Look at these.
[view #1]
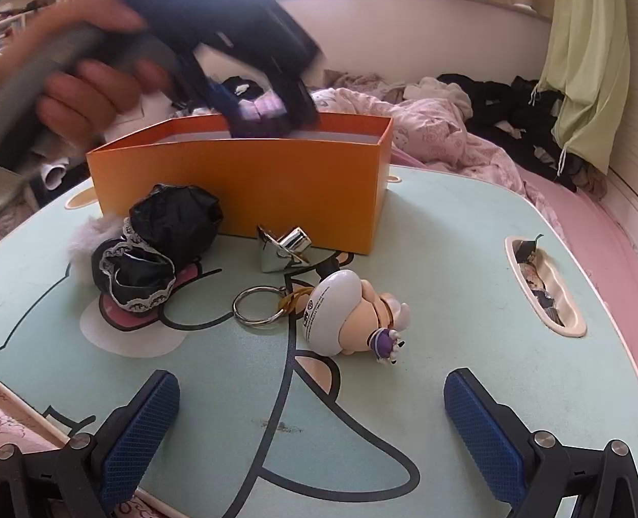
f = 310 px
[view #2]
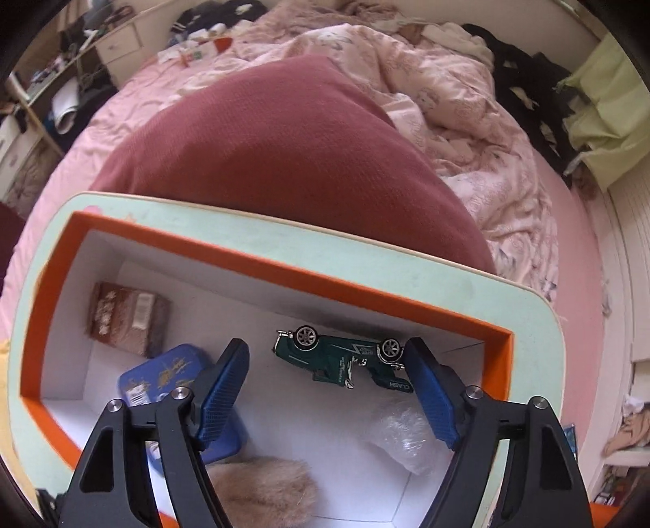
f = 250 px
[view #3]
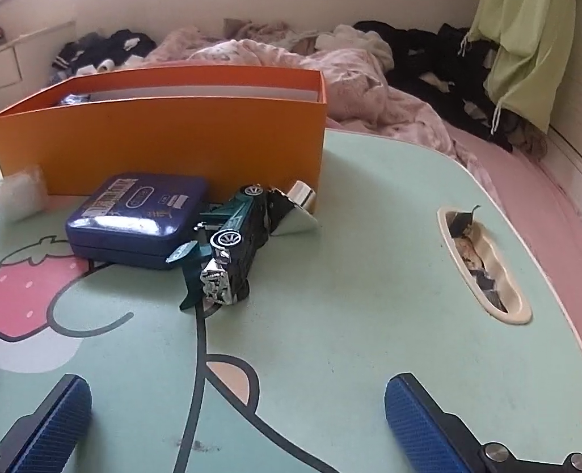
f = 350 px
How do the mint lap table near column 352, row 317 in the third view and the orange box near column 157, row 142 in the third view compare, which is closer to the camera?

mint lap table

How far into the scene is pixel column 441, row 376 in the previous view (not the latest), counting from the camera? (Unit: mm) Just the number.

81

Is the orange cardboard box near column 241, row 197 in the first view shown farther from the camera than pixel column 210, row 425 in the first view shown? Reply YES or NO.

YES.

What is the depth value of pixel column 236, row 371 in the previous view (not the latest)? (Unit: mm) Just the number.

92

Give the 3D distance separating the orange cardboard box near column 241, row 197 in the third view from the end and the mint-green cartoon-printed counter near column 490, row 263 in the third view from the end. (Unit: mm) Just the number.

172

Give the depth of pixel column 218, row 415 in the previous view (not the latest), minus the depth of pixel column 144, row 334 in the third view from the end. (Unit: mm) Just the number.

-71

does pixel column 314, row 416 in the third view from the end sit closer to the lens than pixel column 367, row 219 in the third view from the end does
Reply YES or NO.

YES.

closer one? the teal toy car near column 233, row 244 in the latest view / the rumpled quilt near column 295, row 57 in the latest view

teal toy car

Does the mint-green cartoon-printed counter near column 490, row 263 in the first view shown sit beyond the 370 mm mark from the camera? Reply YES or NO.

NO.

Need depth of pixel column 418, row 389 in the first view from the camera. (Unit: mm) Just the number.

125

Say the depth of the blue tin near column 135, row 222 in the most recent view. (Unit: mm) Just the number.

159

